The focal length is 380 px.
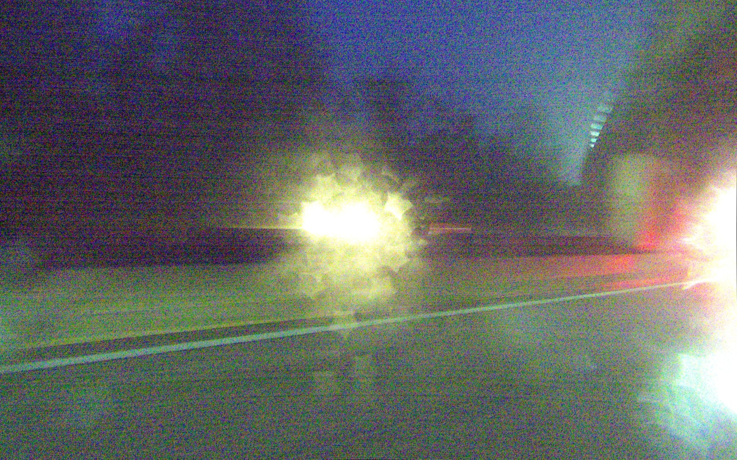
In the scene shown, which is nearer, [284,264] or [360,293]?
[284,264]

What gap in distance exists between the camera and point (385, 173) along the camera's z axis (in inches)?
2404

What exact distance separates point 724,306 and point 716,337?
337 centimetres

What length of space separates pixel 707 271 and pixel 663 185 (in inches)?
143

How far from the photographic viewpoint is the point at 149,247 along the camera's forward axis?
712 cm

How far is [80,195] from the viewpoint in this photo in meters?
30.1

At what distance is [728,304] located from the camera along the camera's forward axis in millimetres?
7936

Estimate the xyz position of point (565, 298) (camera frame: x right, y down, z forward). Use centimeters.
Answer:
(443, 143, 864)

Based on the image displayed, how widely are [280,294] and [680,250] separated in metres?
16.8

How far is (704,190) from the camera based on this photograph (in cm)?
1801

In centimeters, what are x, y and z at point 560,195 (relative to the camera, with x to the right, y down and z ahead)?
(2812, -531, 5615)

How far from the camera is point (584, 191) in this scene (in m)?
41.9

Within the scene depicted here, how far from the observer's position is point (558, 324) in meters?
5.96

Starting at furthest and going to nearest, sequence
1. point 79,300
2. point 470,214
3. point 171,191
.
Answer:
point 171,191 → point 470,214 → point 79,300

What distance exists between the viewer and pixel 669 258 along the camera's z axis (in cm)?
1475

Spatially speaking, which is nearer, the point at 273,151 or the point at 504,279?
the point at 504,279

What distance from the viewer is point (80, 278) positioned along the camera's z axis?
508 cm

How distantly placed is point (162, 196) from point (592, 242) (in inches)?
1356

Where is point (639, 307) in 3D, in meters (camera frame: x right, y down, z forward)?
(5.41, 1.45, 7.62)

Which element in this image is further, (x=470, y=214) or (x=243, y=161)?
(x=243, y=161)

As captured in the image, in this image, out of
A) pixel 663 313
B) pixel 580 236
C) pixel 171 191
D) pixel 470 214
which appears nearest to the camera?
pixel 663 313

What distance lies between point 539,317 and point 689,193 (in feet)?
52.5

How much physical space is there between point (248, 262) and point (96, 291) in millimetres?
2052
